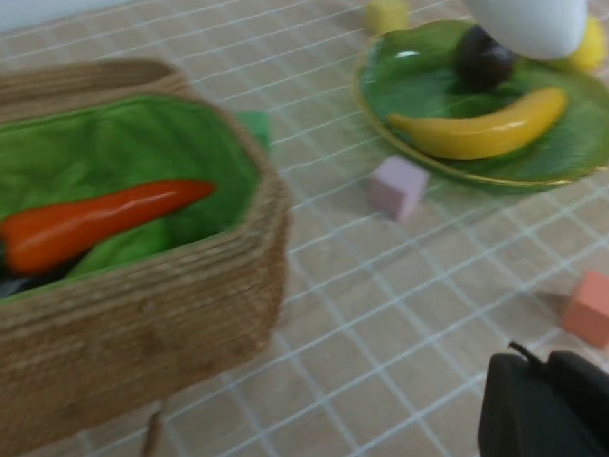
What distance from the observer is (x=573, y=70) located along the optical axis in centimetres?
64.7

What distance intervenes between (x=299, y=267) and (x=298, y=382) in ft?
0.333

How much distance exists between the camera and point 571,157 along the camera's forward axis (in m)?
0.580

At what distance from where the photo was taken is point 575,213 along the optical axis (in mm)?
565

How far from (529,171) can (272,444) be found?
33.7 centimetres

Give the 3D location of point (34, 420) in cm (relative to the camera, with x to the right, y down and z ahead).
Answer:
(-15.1, 10.7, 34.6)

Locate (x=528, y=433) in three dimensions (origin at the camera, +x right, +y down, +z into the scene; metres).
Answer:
(0.032, 0.030, 0.090)

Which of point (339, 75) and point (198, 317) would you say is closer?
point (198, 317)

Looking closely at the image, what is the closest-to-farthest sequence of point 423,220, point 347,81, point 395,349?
point 395,349
point 423,220
point 347,81

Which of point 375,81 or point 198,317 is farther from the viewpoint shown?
point 375,81

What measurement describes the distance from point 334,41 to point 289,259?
13.25 inches

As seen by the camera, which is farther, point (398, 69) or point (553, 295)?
point (398, 69)

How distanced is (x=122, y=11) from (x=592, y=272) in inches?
22.97

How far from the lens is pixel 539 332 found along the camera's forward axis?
0.472 meters

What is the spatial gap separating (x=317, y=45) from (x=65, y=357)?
0.509 metres

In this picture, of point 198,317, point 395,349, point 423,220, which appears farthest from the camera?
point 423,220

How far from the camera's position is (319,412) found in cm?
41.2

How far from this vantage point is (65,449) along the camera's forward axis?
14.97 inches

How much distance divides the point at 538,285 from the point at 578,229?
0.267 ft

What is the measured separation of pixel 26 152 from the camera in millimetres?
412

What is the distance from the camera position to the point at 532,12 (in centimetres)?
51.5

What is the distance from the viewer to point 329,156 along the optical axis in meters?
0.591

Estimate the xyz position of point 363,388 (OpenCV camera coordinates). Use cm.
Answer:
(4.1, 11.0, 42.7)
